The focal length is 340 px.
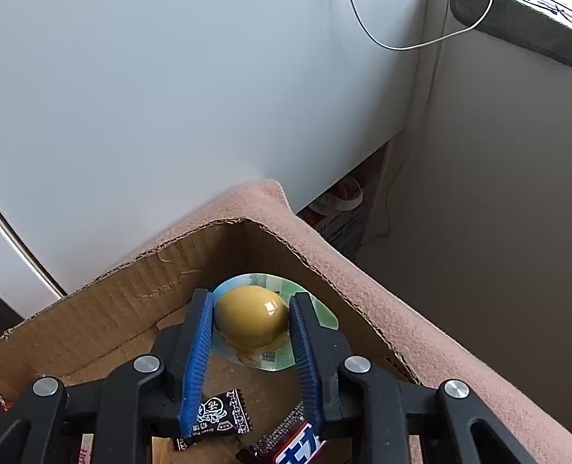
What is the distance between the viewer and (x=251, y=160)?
334 millimetres

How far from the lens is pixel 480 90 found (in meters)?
0.45

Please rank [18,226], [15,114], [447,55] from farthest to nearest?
[447,55] → [18,226] → [15,114]

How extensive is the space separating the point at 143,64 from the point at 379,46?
0.33 metres

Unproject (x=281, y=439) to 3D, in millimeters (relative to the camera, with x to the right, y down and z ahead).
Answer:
(1, 110, 154)

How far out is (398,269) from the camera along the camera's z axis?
85.3cm

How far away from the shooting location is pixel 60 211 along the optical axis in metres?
0.20

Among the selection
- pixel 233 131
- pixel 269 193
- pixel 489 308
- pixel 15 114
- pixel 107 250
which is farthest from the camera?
pixel 489 308

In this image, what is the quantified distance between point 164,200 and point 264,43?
163 millimetres

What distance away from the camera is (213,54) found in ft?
0.74

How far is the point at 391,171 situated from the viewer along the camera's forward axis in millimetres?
707

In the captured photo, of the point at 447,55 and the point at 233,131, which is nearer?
the point at 233,131

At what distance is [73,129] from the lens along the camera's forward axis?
17.6 centimetres

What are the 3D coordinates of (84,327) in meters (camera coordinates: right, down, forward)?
(-0.126, 0.063, 0.180)

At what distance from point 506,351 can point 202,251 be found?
82.7 cm

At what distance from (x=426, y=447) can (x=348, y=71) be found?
15.47 inches

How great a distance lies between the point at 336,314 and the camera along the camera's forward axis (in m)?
0.18

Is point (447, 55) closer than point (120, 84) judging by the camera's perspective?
No

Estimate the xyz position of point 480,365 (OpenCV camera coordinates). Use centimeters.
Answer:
(14.7, 10.0, 20.5)

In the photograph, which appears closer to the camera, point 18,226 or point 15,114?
point 15,114

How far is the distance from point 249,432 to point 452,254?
0.65 meters

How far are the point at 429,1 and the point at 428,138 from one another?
26.0 centimetres

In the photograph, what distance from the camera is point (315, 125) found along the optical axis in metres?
0.39
